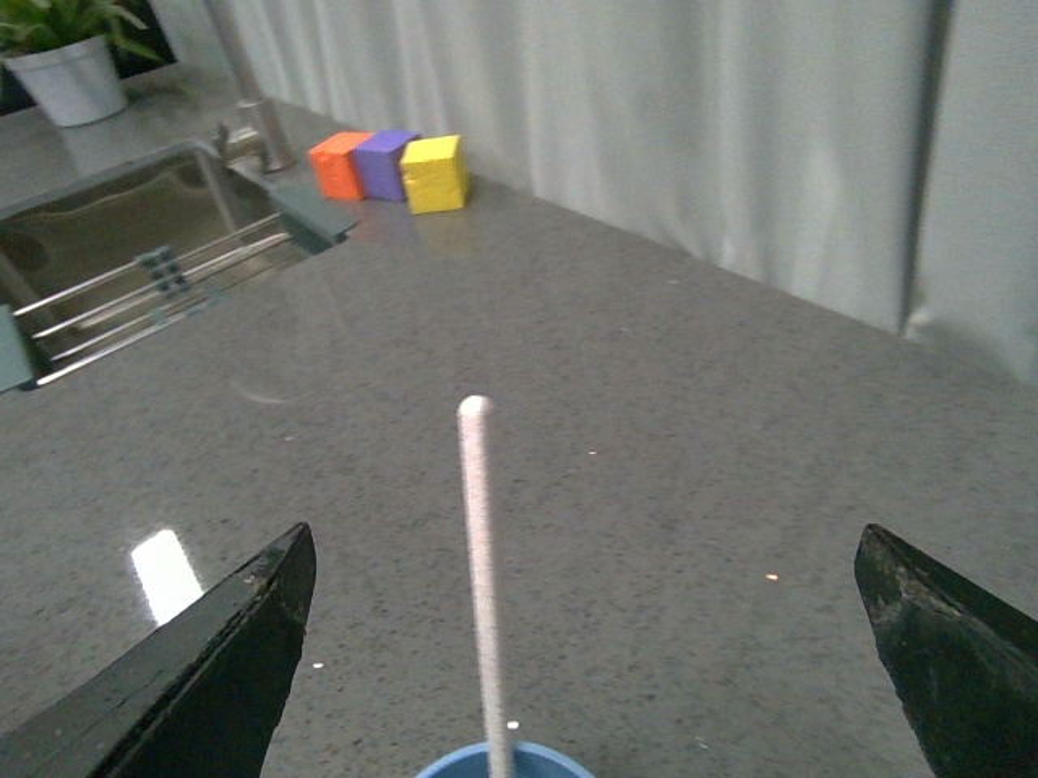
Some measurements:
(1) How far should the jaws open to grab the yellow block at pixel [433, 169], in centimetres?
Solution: 7.1cm
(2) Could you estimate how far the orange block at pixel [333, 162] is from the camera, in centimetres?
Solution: 78.6cm
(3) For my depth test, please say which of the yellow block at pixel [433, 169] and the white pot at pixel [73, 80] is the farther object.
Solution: the white pot
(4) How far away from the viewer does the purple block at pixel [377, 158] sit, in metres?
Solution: 0.755m
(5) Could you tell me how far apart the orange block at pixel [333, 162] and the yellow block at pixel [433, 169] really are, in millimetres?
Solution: 155mm
